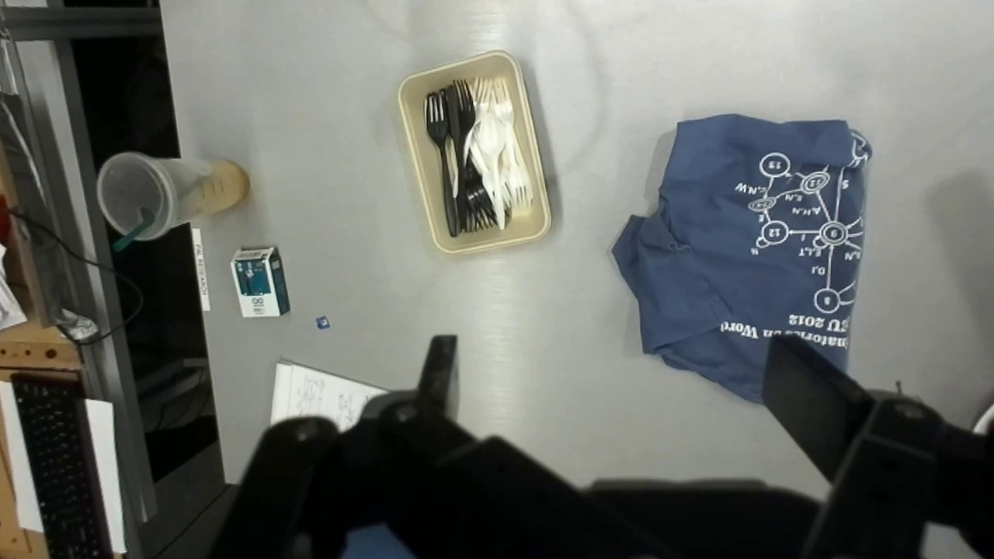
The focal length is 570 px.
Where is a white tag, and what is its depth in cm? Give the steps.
Pixel: (198, 243)
Edges: (196, 228), (206, 311)
Size in pixels = √((206 - 196)² + (311 - 228)²) = 84 px
Real size ≈ 12.9 cm
Depth = focal length · real size / size in pixels = 570 · 12.9 / 84 = 87.5 cm
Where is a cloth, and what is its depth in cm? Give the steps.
Pixel: (740, 258)
Edges: (724, 387), (749, 118)
Size in pixels = √((749 - 724)² + (387 - 118)²) = 270 px
Real size ≈ 32.9 cm
Depth = focal length · real size / size in pixels = 570 · 32.9 / 270 = 69.5 cm
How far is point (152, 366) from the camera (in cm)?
153.2
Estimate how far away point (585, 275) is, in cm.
73.9
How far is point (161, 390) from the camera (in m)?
1.519
